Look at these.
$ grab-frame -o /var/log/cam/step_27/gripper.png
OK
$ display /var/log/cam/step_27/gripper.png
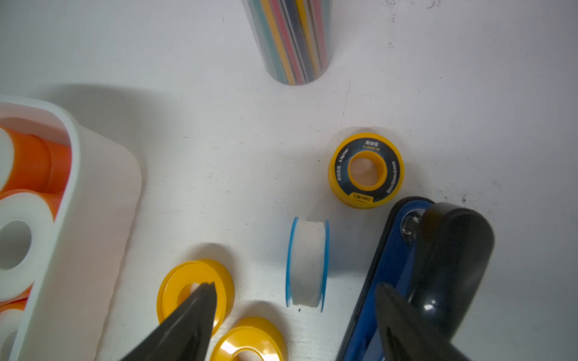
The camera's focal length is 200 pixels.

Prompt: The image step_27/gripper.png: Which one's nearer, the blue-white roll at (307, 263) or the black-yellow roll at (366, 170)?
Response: the blue-white roll

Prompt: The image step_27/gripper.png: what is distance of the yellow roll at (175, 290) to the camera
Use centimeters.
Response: about 15.7 cm

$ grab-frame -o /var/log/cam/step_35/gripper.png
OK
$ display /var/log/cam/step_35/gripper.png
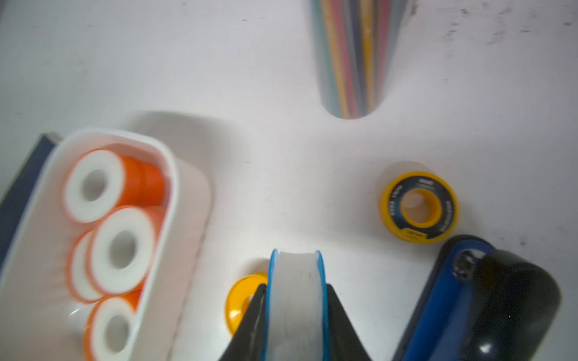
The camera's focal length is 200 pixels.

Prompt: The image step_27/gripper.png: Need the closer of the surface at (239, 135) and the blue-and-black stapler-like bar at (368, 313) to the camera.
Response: the blue-and-black stapler-like bar at (368, 313)

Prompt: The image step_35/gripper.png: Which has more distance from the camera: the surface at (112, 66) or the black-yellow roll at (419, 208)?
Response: the surface at (112, 66)

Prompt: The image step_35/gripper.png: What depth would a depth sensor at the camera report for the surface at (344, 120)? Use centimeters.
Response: about 20.8 cm

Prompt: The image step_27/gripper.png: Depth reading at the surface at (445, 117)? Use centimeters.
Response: about 17.2 cm

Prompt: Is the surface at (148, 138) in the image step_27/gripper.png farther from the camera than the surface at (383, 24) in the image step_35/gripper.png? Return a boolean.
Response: true

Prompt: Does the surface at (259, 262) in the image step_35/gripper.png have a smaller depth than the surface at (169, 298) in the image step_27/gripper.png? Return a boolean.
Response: false

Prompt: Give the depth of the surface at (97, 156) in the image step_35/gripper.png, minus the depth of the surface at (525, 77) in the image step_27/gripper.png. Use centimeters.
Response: 3.4 cm

